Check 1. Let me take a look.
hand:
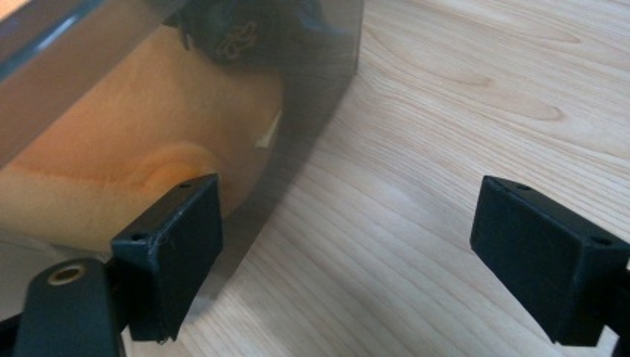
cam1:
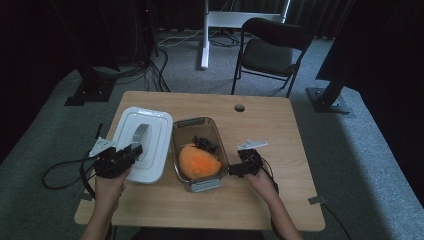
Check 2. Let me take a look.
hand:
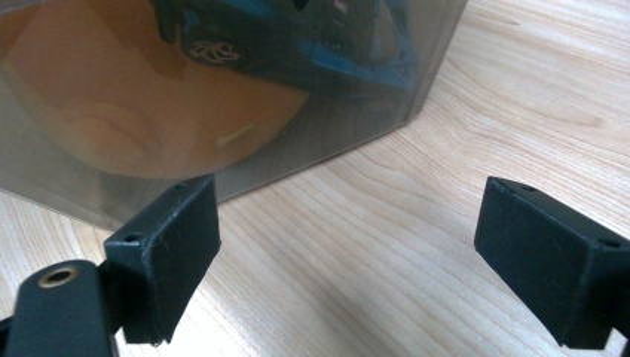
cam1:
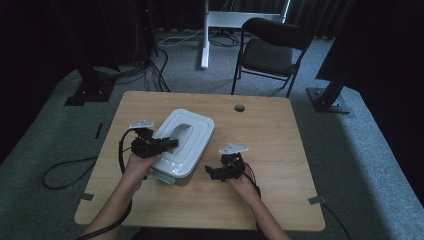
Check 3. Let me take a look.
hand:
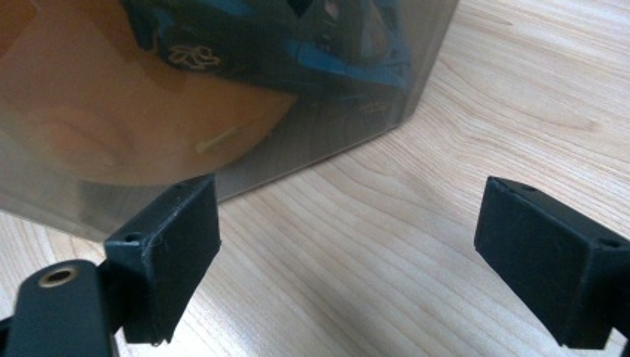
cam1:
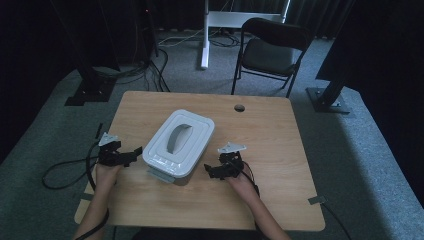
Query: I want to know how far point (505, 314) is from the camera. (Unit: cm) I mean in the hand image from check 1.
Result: About 13.1 centimetres
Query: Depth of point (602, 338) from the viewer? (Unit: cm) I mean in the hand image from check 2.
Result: About 6.7 centimetres
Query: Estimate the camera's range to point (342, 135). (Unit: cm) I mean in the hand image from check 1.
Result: About 18.7 centimetres
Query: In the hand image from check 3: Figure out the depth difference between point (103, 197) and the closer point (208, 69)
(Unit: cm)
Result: About 2.2 centimetres
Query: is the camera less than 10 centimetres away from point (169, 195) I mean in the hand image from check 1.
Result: Yep
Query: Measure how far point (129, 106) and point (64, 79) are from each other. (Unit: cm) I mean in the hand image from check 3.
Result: About 1.7 centimetres
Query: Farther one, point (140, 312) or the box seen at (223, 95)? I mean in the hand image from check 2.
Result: The box seen at (223, 95)
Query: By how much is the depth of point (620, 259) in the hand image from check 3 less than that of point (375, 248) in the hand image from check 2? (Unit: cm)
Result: 8.9 centimetres
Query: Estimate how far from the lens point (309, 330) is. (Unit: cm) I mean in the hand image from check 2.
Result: About 13.4 centimetres
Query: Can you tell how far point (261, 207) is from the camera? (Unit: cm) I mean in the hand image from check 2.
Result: About 16.9 centimetres
